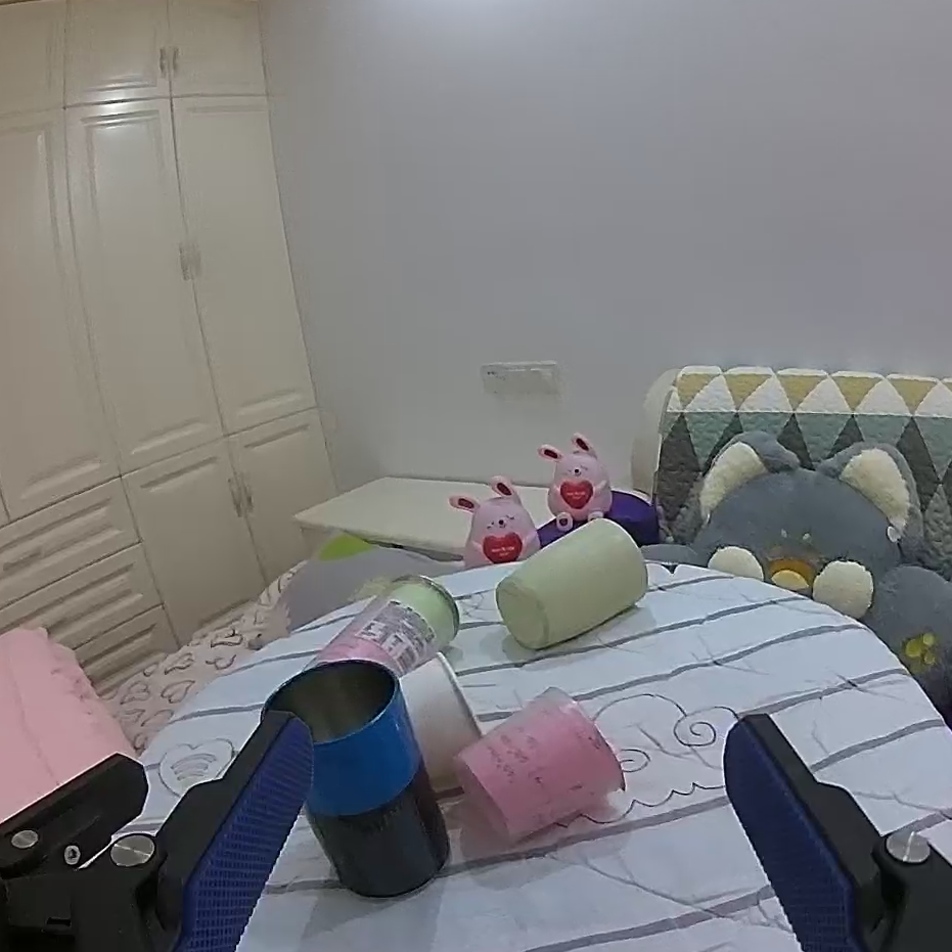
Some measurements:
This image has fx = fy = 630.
Which sits in front relative to the camera, the grey plush toy or the pink cup near column 540, row 768?
A: the pink cup
B: the grey plush toy
A

ok so the black-and-blue can and the white paper cup near column 444, row 722, which one is further away from the camera in this shot
A: the black-and-blue can
B: the white paper cup
B

Any idea how far the pink cup near column 540, row 768 is from the black-and-blue can near column 370, row 805?
A: 8.4 centimetres
B: 17.2 centimetres
A

Am I right that the pink cup near column 540, row 768 is wider than 10 centimetres?
A: No
B: Yes
A

